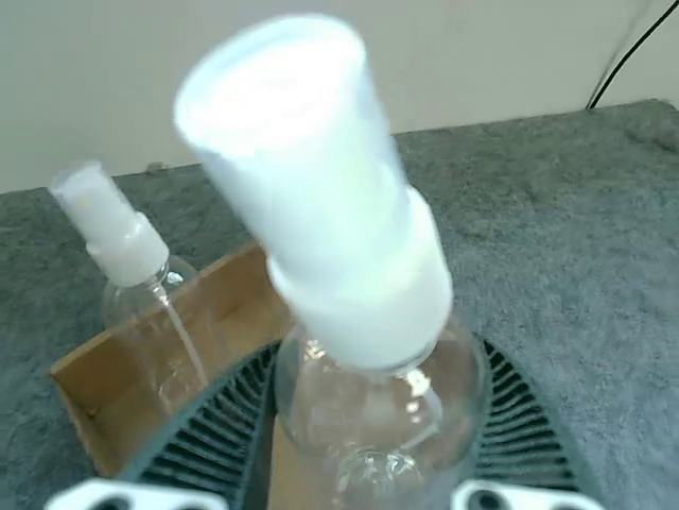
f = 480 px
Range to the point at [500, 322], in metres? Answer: 0.291 metres
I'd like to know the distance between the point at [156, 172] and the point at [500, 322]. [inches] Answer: 11.0 inches
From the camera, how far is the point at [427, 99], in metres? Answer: 0.402 metres
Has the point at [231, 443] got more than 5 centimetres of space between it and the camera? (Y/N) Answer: Y
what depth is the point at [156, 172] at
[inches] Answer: 14.9 inches
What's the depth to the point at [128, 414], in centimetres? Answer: 24.8 centimetres
